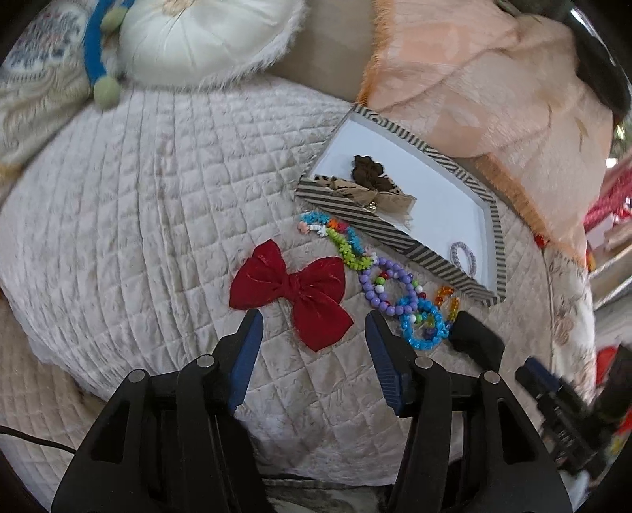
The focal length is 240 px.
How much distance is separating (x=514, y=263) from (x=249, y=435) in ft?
1.746

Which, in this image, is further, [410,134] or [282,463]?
[410,134]

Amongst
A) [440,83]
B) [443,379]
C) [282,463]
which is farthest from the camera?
[440,83]

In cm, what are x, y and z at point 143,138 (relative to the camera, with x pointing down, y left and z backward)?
(-17.0, 23.9, -25.2)

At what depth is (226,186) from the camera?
259mm

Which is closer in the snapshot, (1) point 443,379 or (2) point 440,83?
(1) point 443,379

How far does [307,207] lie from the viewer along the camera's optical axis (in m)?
0.276

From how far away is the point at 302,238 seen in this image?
10.09 inches

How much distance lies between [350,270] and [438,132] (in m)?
0.372

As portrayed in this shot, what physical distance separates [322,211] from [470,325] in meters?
0.229

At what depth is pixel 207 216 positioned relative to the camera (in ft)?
0.776

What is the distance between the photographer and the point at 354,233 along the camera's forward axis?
0.277 m

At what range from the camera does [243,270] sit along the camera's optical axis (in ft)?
0.686

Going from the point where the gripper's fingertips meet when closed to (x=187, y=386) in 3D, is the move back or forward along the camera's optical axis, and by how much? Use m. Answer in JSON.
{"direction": "back", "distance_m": 0.069}

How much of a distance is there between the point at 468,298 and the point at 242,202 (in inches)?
12.73

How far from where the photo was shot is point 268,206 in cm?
26.2

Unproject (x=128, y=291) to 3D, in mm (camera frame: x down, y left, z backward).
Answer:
(30, 174, -181)

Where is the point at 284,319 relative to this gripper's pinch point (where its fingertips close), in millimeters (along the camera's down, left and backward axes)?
(20, 25, -82)

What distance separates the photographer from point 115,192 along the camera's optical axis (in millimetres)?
211

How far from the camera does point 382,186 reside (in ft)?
0.939

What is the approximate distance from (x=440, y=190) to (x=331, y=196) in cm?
23.8

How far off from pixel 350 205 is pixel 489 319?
27.8 cm

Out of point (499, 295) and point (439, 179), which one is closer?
point (499, 295)

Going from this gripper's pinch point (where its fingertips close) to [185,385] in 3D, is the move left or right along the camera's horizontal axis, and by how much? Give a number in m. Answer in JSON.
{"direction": "left", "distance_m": 0.039}

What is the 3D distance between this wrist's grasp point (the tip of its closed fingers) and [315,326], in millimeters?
75

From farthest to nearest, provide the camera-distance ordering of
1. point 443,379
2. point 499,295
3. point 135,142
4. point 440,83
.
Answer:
point 440,83, point 499,295, point 135,142, point 443,379

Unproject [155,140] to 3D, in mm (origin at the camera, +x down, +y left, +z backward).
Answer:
(-163, 217, -256)
